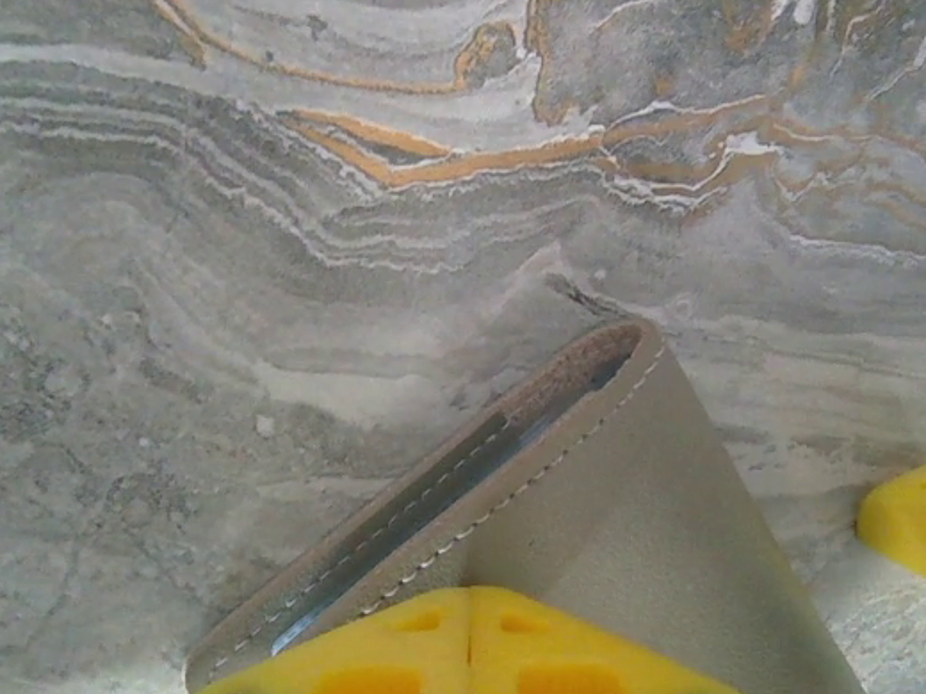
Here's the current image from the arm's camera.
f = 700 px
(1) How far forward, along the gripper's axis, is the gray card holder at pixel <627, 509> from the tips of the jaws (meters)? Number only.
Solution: 0.009
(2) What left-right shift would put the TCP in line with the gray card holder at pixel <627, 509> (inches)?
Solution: 0.9 right
